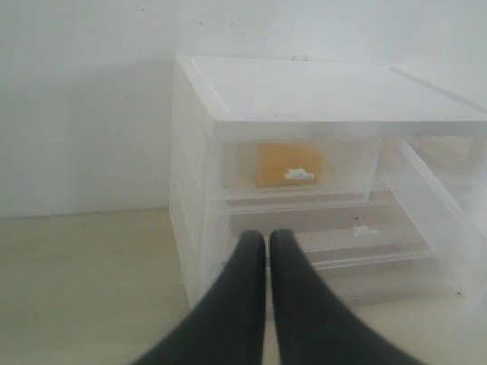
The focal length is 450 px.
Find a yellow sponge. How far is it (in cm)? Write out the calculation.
Position in the image: (283, 162)
Opposite edges: (256, 164), (323, 164)
Size in pixels = 323 - 256 = 67 px
Physical size: about 7.0 cm
Distance = focal length * physical size / size in pixels = 450 * 7.0 / 67 = 47.0 cm
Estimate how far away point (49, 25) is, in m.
0.527
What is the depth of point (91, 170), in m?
0.611
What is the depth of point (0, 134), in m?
0.559
